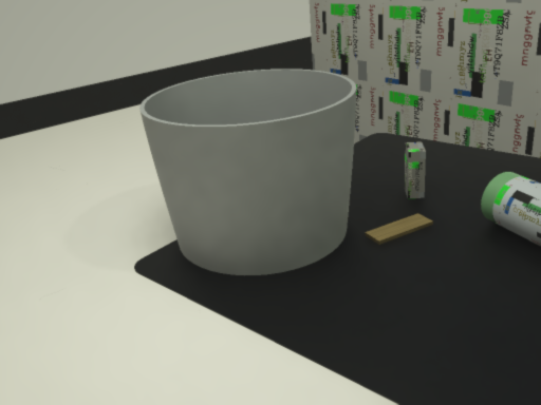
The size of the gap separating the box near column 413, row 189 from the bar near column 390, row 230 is 42 millimeters.
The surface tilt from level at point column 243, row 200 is 85°.
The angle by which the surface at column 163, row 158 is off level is 85°.
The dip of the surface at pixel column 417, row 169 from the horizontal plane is 90°.
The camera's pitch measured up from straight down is 65°.
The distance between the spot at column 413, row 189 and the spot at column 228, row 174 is 244 millimeters.
